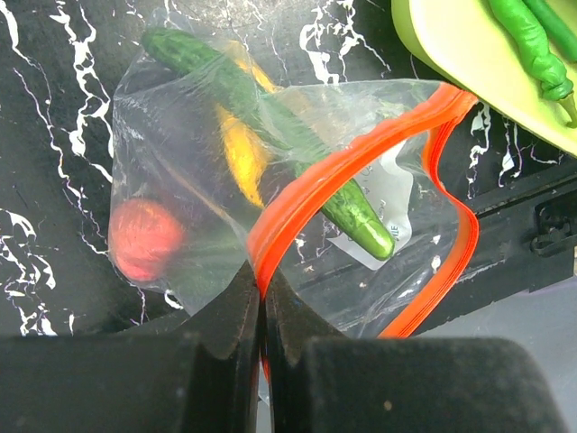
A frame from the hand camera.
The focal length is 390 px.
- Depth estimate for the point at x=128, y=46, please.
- Approximately 30.6 centimeters
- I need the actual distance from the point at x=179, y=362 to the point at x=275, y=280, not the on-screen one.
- Approximately 8.6 centimeters
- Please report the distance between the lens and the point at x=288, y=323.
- Approximately 8.4 centimeters
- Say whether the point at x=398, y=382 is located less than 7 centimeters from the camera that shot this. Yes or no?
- Yes
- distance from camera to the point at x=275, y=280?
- Approximately 11.7 centimeters
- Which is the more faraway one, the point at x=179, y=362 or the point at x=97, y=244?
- The point at x=97, y=244
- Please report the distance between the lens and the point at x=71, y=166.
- Approximately 32.3 centimeters
